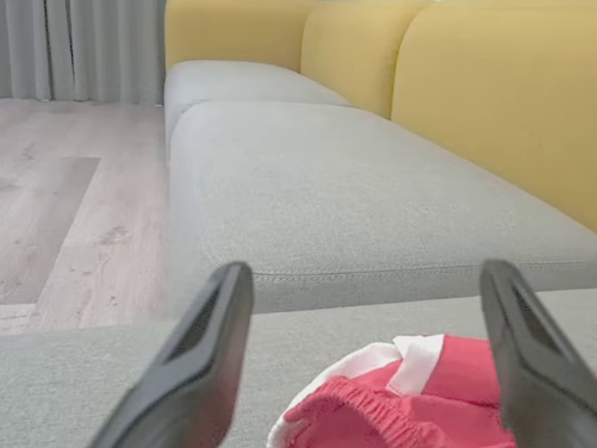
### Estimate the distance from the camera to the point at (548, 390).
Roughly 7.7 centimetres.

### What distance is the point at (86, 185) from the camera at?
Roughly 194.5 centimetres.

### What distance is there between the point at (552, 209) and the point at (124, 122)?
Roughly 248.6 centimetres.

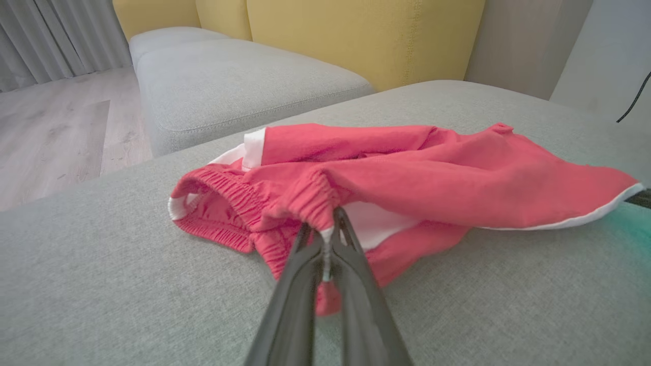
### Estimate the distance from the camera to the point at (458, 196).
Roughly 13.5 centimetres.

### What distance is the point at (471, 175) from the camera at?
Roughly 14.4 centimetres.

### What distance is there between the point at (69, 158) and the point at (458, 196)?
Roughly 155.0 centimetres.

